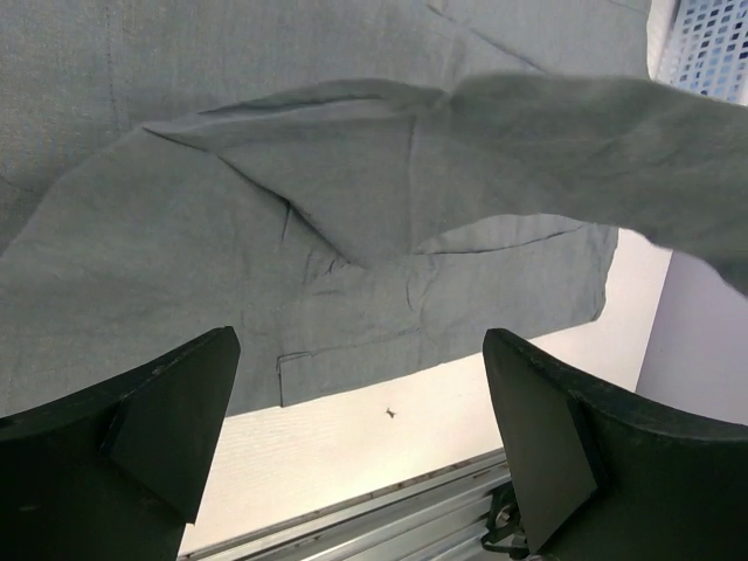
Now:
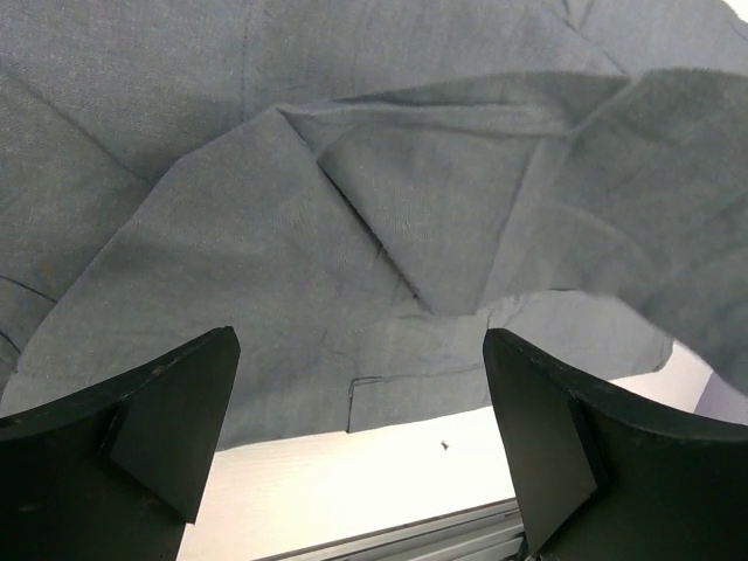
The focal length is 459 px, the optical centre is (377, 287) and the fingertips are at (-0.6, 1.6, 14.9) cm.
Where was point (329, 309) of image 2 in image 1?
[241, 293]
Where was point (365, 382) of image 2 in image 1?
[291, 358]
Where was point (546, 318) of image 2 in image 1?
[467, 280]
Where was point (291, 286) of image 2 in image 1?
[197, 275]
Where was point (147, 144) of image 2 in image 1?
[26, 159]
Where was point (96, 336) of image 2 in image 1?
[9, 340]
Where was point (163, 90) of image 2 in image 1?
[32, 109]
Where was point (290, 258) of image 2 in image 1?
[189, 249]
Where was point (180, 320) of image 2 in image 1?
[93, 318]
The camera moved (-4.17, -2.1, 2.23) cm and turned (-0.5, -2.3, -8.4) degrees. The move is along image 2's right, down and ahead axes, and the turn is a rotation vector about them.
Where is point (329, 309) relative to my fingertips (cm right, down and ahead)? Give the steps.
In image 1: (241, 293)
Lens distortion: small
Without the rotation = (241, 293) rotated by (0.5, 2.3, 8.4) degrees = (262, 271)
Disparity in x = 262 - 329 = -67 px
Pixels from centre = 262 - 377 = -115 px
Depth = (focal length * move right - pixels from centre * move ahead) / disparity = (459 * (-4.17) - (-115) * 2.23) / (-67) = (-1914.03 - (-256.45)) / (-67) = -1657.58 / (-67) = 24.7 cm
Right of the camera = (x - centre x) * depth / focal length = (329 - 377) * 24.7 / 459 = -2.6 cm
Down from the camera = (y - centre y) * depth / focal length = (309 - 287) * 24.7 / 459 = 1.2 cm
From the fingertips = (right, down, depth) - fingertips = (-2.6, 1.2, 24.7) - (-0.6, 1.6, 14.9) = (-2.0, -0.4, 9.8) cm
Between the fingers? no
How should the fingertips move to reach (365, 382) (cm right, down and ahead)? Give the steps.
In image 1: (291, 358)
Lens distortion: small
Without the rotation = (291, 358) rotated by (0.5, 2.3, 8.4) degrees = (301, 342)
Disparity in x = 301 - 365 = -64 px
Pixels from centre = 301 - 377 = -76 px
Depth = (focal length * move right - pixels from centre * move ahead) / disparity = (459 * (-4.17) - (-76) * 2.23) / (-64) = (-1914.03 - (-169.48)) / (-64) = -1744.55 / (-64) = 27.3 cm
Right of the camera = (x - centre x) * depth / focal length = (365 - 377) * 27.3 / 459 = -0.7 cm
Down from the camera = (y - centre y) * depth / focal length = (382 - 287) * 27.3 / 459 = 5.7 cm
From the fingertips = (right, down, depth) - fingertips = (-0.7, 5.7, 27.3) - (-0.6, 1.6, 14.9) = (-0.1, 4.1, 12.4) cm
Between the fingers? no
